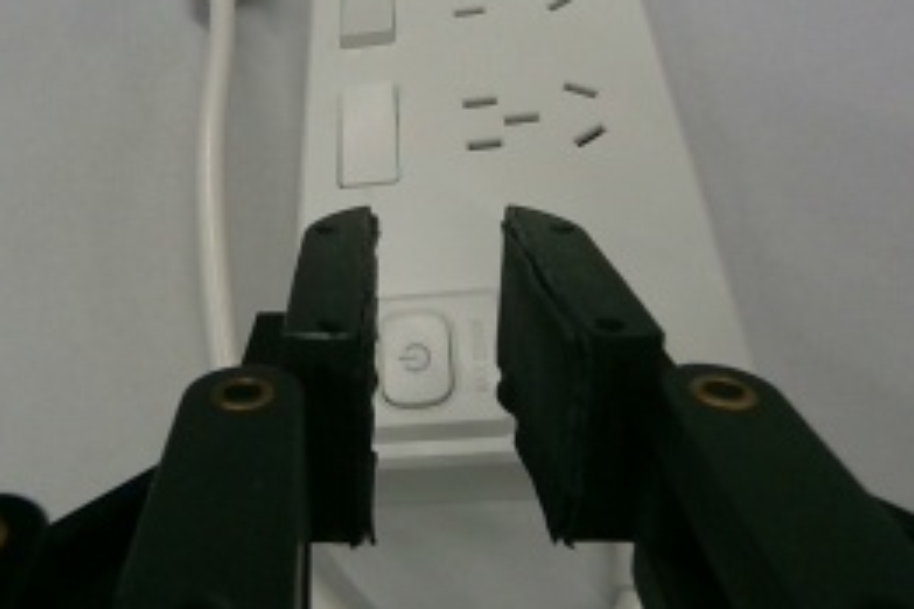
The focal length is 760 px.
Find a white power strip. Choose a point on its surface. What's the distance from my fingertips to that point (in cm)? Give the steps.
Where the fingertips would meet: pixel (433, 264), depth ≈ 11.2 cm
White power strip: pixel (492, 103), depth ≈ 17.9 cm
Ahead = object depth − fingertip depth = 17.9 − 11.2 = 6.7 cm
Right of the fingertips ≈ 1.9 cm
Down from the fingertips ≈ -3.4 cm
Straight-line distance = √(ahead² + right² + down²) = √(6.7² + 1.9² + (-3.4)²) = 7.7 cm
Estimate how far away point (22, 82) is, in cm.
24.7
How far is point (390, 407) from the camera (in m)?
0.140
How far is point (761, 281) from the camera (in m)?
0.171
